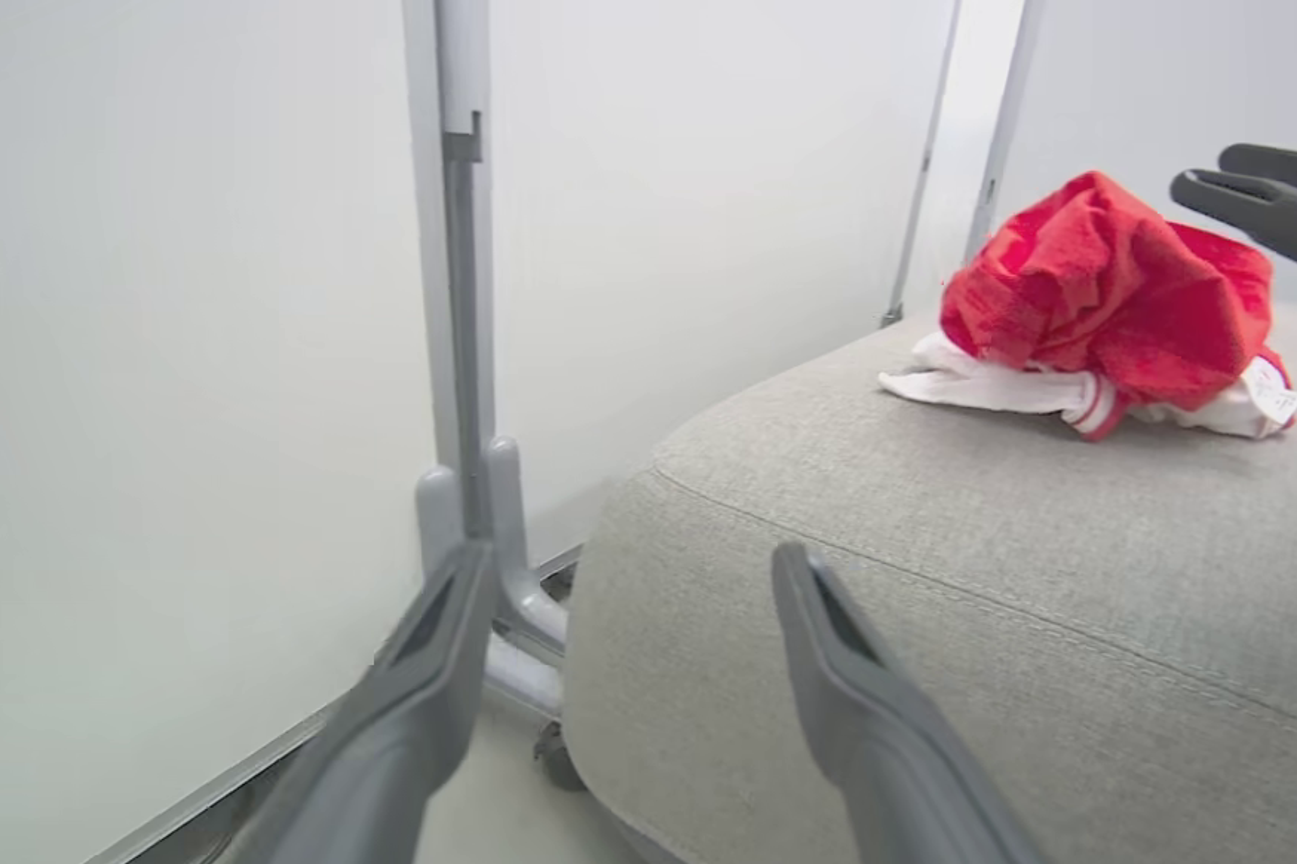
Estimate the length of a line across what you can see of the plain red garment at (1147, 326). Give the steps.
Physical span ≈ 13.3 cm
Opposite edges: (1003, 226), (1230, 383)
Span in pixels = √((1230 - 1003)² + (383 - 226)²) = 276 px
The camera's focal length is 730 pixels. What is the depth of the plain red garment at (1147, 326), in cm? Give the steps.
Distance = focal length × physical span / span in pixels = 730 × 13.3 / 276 = 35.2 cm
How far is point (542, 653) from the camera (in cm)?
69.2
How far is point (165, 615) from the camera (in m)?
0.441
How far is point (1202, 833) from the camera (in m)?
0.251
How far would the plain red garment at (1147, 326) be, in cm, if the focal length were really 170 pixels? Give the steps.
Distance = focal length × physical span / span in pixels = 170 × 13.3 / 276 = 8.2 cm
